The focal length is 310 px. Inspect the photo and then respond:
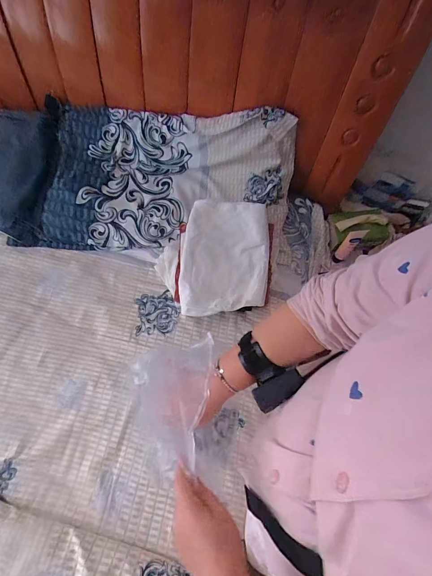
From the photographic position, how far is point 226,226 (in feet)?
2.637

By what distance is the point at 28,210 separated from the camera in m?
0.862

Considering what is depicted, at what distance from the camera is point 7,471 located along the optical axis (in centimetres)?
63.9

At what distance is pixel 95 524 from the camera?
0.599 m

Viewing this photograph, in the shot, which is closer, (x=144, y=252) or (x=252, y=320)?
(x=252, y=320)

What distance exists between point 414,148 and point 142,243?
2.860 feet

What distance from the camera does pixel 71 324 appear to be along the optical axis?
803 mm

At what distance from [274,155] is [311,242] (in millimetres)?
277

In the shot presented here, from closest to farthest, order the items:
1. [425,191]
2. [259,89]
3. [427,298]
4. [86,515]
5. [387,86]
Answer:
[427,298] < [86,515] < [387,86] < [259,89] < [425,191]

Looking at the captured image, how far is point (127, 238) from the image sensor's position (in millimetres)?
885

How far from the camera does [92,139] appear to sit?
2.967 ft

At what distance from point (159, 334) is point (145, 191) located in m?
0.425

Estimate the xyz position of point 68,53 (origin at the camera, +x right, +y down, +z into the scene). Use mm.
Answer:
(-398, -634, 827)

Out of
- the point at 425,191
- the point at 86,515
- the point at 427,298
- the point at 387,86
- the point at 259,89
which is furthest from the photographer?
the point at 425,191

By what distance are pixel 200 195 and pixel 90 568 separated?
2.790 feet

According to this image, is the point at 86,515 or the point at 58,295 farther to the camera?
the point at 58,295

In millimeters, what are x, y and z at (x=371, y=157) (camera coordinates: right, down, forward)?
(460, -387, 905)

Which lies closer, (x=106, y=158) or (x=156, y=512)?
(x=156, y=512)

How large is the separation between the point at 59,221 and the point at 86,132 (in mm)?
280

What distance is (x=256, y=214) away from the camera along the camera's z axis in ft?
2.678

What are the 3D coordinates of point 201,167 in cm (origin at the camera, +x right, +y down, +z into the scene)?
(-4.0, -34.1, 86.6)

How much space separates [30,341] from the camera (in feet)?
2.520

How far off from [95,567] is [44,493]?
0.178 metres
